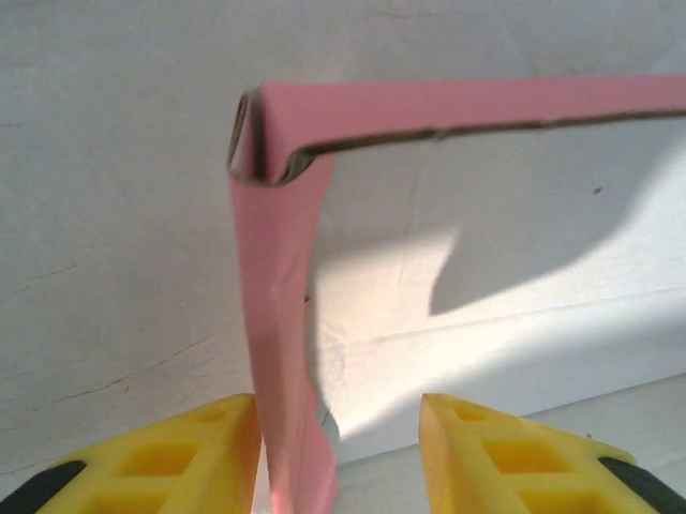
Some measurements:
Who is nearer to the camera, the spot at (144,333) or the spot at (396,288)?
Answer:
the spot at (144,333)
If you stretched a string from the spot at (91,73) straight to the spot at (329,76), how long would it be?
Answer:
8.0 cm
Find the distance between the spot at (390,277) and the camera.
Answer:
15.9 cm
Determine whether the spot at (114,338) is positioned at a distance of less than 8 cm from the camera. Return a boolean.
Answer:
false
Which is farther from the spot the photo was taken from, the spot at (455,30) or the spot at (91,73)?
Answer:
the spot at (455,30)
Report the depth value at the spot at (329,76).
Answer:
15.9 cm
